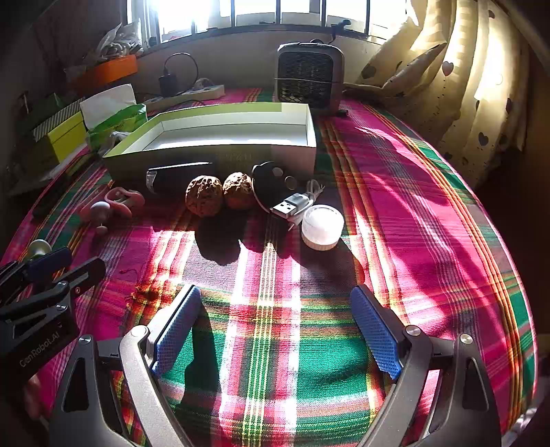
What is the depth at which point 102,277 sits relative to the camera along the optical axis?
122 mm

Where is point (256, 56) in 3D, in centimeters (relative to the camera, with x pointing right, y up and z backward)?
(-5.1, 53.5, -48.8)

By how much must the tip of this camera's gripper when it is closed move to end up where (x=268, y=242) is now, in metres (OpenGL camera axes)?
(-0.004, 0.029, -0.016)

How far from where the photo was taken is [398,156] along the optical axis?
0.776 ft

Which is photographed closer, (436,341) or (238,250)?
(436,341)

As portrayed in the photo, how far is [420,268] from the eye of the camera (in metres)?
0.126

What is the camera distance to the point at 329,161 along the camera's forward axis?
217 millimetres

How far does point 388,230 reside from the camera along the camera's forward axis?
0.151 meters

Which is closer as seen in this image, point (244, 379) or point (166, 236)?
point (244, 379)

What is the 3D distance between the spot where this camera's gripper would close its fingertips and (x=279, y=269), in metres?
0.013

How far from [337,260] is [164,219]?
140mm

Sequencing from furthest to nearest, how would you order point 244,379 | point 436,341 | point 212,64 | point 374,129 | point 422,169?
point 212,64, point 374,129, point 422,169, point 244,379, point 436,341

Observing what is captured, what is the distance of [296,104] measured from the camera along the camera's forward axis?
25.9 cm

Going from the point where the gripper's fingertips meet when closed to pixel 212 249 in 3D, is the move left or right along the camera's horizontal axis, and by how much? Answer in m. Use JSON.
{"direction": "left", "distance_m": 0.043}

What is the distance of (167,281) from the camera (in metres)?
0.122

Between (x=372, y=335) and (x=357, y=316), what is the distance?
0.020 m

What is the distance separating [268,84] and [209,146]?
1.798 ft

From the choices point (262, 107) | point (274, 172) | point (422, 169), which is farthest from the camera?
point (262, 107)

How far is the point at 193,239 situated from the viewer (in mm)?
148

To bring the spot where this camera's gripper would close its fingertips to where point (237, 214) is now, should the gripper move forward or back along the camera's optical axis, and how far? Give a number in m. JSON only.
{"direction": "forward", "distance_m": 0.035}

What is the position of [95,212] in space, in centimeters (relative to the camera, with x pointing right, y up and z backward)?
(-16.5, 1.7, -14.4)

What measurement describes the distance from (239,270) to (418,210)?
0.557ft

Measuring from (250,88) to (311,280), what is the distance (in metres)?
0.613

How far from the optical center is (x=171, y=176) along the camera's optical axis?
0.165 m

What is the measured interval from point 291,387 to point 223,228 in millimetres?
116

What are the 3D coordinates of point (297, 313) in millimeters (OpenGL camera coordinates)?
(13, -46, -111)

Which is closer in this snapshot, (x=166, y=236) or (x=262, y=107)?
(x=166, y=236)
